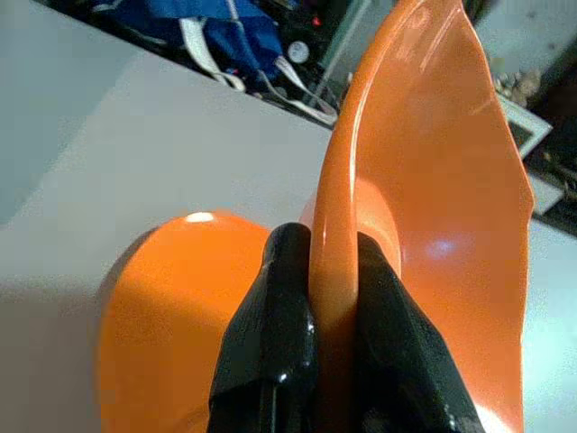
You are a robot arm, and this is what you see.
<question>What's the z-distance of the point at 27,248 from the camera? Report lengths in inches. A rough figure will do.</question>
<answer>~9 in</answer>
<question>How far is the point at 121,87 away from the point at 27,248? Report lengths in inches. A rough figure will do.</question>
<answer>~11 in</answer>
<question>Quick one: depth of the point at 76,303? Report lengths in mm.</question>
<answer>~219 mm</answer>
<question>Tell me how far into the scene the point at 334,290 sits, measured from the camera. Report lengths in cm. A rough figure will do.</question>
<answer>~7 cm</answer>
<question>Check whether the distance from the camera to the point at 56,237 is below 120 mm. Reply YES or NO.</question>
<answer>NO</answer>
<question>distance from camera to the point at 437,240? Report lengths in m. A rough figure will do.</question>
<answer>~0.19 m</answer>
